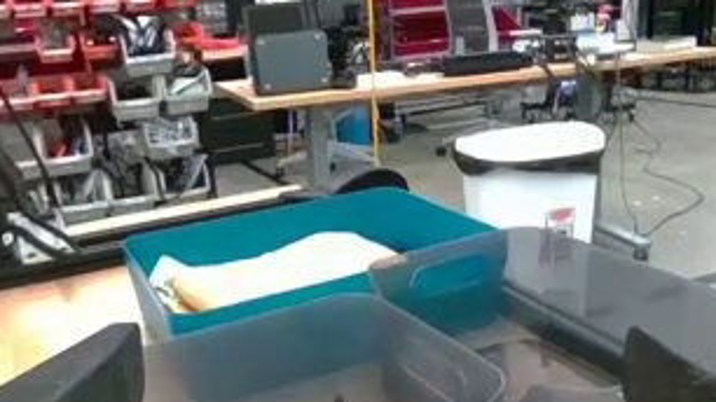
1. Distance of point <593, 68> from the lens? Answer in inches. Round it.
Around 105 in
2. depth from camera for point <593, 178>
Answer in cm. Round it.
Around 232 cm
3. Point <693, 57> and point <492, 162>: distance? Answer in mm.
Around 1028 mm
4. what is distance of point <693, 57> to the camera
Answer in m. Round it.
Around 2.76 m
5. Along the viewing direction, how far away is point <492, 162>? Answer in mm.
Around 2240 mm
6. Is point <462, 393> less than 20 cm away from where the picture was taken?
No
